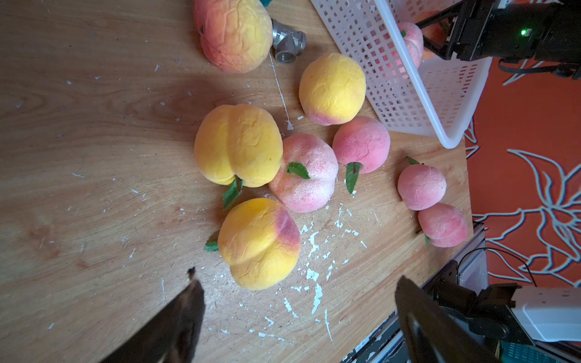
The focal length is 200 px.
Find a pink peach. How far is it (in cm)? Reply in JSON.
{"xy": [303, 194], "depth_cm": 19.9}
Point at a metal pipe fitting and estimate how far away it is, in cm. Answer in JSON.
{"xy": [289, 40], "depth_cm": 24.3}
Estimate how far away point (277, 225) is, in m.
0.184
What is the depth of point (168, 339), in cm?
7.5
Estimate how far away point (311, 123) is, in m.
0.288
